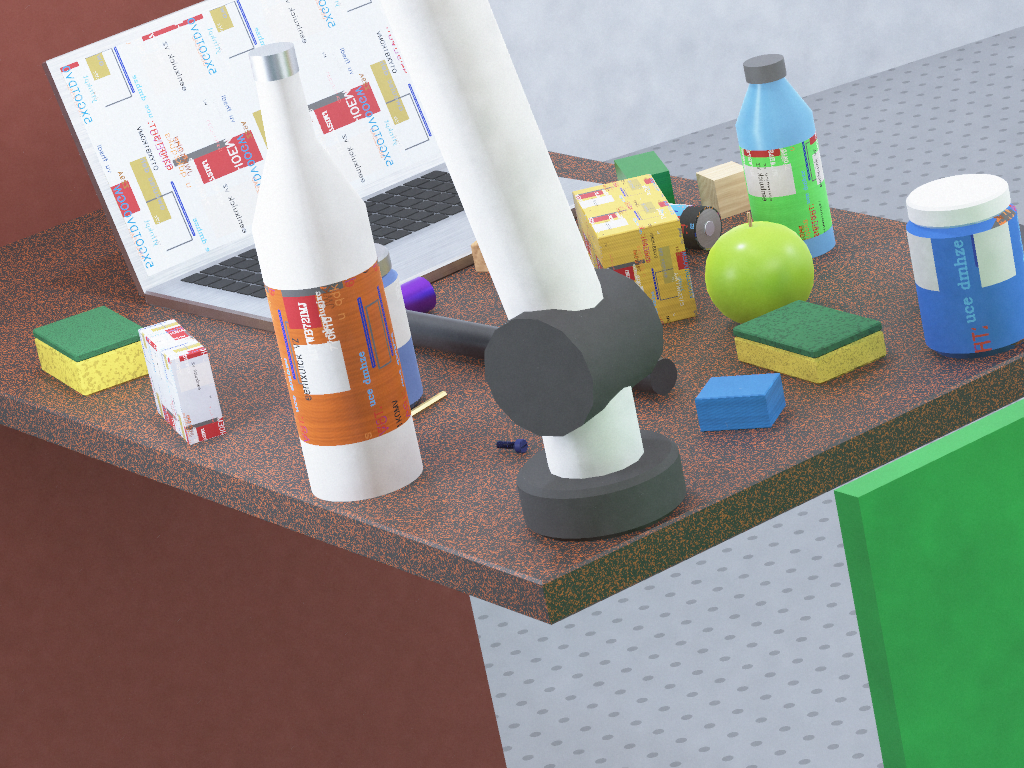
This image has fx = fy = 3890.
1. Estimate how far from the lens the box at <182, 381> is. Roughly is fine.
2.7 m
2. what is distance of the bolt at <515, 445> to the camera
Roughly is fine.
2.6 m
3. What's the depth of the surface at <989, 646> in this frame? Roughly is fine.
2.1 m
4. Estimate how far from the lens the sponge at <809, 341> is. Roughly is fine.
2.6 m
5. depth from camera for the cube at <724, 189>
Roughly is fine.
3.0 m
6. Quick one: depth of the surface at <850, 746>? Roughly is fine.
3.9 m
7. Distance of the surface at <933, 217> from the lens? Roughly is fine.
2.6 m
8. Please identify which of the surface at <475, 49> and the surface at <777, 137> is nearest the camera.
The surface at <475, 49>
